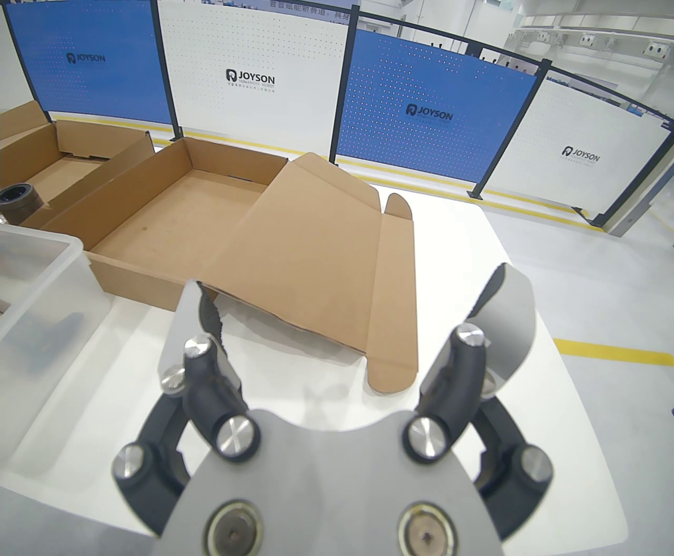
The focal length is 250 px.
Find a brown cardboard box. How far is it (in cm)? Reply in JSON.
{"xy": [298, 238], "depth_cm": 35.1}
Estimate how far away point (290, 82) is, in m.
1.993
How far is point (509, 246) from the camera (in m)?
1.922
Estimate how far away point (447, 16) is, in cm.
214.7
